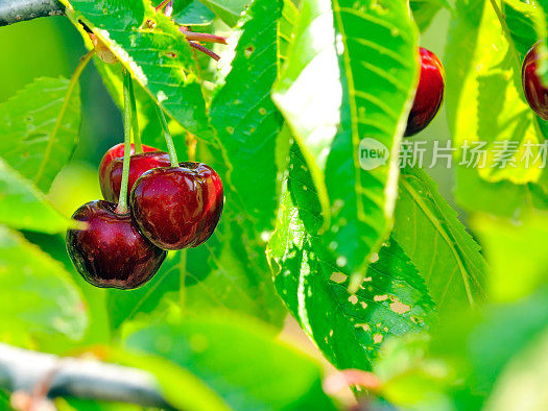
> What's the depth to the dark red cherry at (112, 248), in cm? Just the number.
29.8
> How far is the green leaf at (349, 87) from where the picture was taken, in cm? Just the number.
22.9
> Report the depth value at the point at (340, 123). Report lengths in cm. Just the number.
22.6
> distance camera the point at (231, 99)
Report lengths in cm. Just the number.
24.9
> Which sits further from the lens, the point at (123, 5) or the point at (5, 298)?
point at (123, 5)
